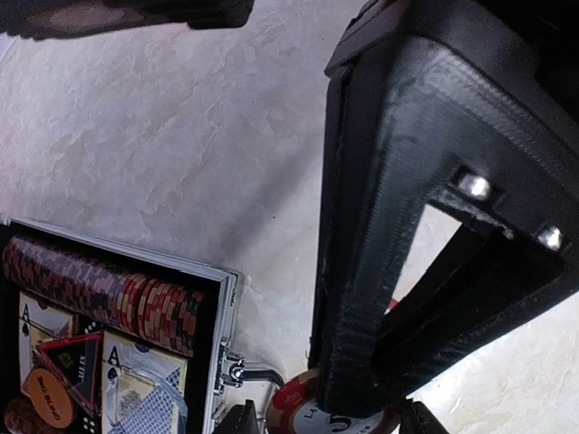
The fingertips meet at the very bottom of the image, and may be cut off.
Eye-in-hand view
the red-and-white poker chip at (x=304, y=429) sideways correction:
left 0.7 cm
